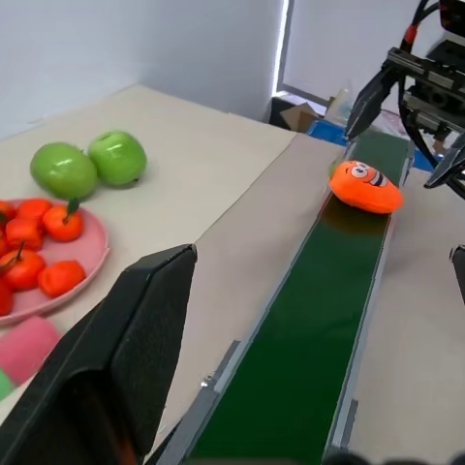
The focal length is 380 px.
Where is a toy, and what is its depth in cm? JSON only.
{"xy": [367, 187], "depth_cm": 42.1}
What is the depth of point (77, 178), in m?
0.463
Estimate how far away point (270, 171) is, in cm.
63.1
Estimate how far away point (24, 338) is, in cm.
31.8
